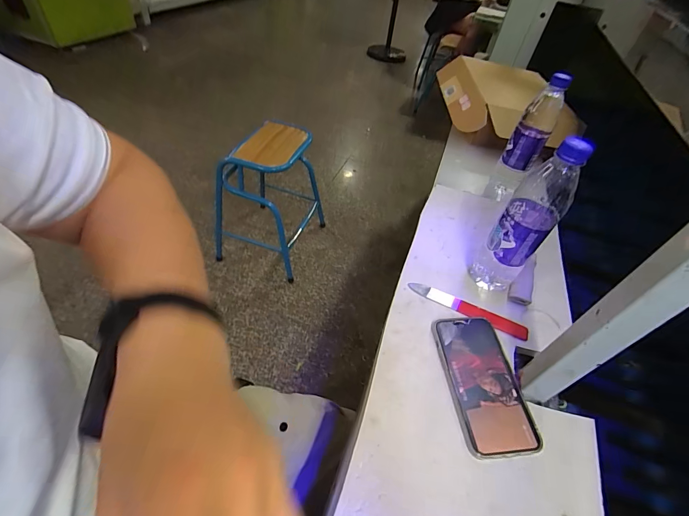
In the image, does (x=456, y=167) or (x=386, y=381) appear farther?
(x=456, y=167)

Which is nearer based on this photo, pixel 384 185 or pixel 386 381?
pixel 386 381

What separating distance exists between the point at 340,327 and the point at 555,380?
3.126ft

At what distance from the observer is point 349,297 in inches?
53.77

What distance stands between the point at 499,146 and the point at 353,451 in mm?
790

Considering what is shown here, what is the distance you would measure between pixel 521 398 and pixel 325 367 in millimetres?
850

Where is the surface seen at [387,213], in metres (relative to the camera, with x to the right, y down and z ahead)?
(0.225, -0.230, 1.750)

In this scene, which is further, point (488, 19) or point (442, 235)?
point (488, 19)

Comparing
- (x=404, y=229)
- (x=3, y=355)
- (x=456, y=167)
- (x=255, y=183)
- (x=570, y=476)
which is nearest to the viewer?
(x=3, y=355)

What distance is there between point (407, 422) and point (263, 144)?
120.3 centimetres

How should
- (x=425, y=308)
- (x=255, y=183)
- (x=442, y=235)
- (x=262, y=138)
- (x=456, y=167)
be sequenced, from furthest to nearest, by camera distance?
(x=255, y=183)
(x=262, y=138)
(x=456, y=167)
(x=442, y=235)
(x=425, y=308)

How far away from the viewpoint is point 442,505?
1.059ft

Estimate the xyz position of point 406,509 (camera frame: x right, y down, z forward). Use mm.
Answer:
(58, 237, 318)

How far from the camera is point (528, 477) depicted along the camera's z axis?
0.345m

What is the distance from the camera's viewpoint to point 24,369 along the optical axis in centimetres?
21.1

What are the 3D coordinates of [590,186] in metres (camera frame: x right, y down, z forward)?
(0.612, -0.177, 0.839)

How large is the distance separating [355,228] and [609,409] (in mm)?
1304

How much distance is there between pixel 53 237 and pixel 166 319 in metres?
0.166

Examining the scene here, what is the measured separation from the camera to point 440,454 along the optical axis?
0.351 meters

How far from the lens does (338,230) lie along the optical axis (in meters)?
1.704

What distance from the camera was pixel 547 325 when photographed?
1.545 ft

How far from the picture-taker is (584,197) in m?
0.825

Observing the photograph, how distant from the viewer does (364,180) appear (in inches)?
76.52
